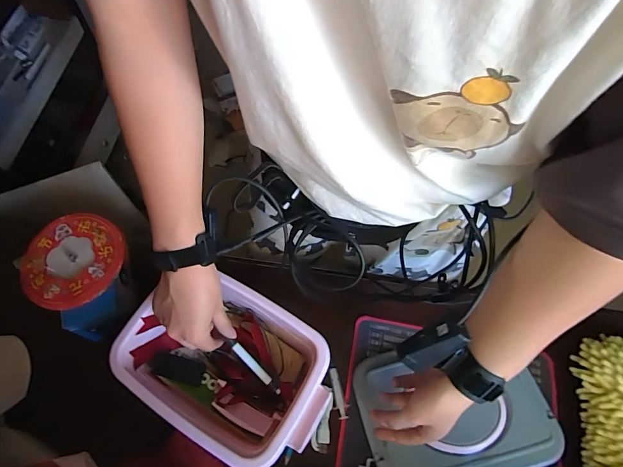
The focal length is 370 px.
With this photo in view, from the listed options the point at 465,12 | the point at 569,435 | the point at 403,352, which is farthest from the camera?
the point at 569,435

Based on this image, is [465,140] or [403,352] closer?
[465,140]

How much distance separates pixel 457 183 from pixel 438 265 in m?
0.269

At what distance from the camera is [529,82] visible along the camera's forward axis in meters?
0.202

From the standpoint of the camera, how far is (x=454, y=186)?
13.90 inches

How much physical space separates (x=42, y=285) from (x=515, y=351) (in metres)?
0.603

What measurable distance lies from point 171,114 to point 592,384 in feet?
2.044

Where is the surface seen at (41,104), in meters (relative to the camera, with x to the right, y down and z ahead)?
(-0.871, -0.414, 1.126)

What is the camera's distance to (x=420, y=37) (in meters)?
0.194

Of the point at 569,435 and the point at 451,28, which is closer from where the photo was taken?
the point at 451,28

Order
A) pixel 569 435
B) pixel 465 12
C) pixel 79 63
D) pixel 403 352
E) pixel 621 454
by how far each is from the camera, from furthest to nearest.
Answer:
pixel 79 63, pixel 569 435, pixel 621 454, pixel 403 352, pixel 465 12

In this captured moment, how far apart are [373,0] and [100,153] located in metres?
1.434

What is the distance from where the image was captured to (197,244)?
1.233ft

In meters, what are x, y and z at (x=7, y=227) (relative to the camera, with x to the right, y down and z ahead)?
(-0.676, -0.012, 0.757)

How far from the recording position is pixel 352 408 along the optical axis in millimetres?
524

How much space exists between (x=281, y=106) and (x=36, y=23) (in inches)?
56.16

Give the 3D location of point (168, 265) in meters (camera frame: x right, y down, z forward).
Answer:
(-0.150, 0.034, 0.366)

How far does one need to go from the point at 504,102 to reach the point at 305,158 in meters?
0.153

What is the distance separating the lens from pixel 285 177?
0.450 m

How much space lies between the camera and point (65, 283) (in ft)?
1.638

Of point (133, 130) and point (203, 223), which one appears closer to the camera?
point (133, 130)

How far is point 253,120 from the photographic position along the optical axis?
31.4 centimetres

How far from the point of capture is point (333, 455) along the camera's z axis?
19.39 inches
